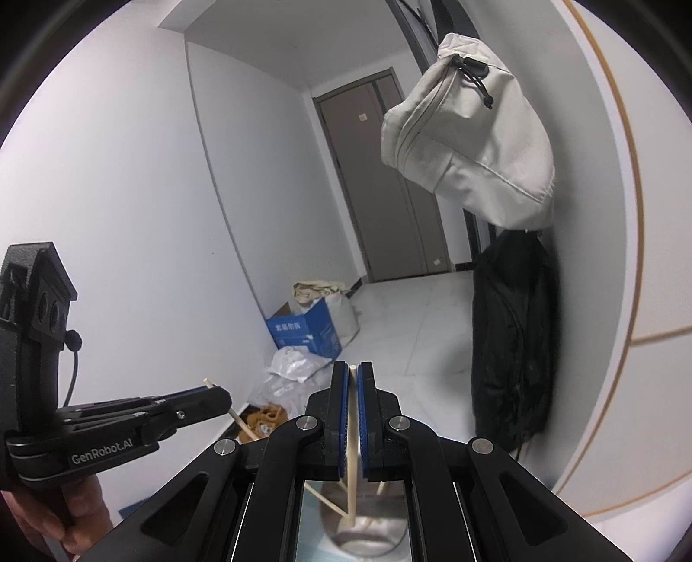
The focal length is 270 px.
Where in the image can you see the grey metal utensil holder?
(371, 536)

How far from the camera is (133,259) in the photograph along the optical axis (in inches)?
31.38

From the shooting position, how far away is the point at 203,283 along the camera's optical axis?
112.6cm

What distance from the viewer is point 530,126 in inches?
7.73

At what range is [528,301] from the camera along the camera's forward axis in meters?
0.33

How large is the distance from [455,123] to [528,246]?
0.23 metres

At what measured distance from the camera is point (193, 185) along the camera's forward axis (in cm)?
107.6

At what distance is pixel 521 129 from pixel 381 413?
0.31 meters

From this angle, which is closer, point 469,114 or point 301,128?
point 469,114

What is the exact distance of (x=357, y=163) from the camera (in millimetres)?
2261

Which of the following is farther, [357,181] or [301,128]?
[357,181]

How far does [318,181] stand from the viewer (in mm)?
2194

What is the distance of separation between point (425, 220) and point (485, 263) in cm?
202.7

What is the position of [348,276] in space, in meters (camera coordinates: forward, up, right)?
(2.522, 0.227, -0.053)

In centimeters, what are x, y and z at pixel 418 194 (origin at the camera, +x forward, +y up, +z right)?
(219.9, 94.0, 56.8)

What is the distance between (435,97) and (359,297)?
2.25m

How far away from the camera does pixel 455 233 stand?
2.23m

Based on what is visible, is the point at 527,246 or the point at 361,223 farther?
the point at 361,223
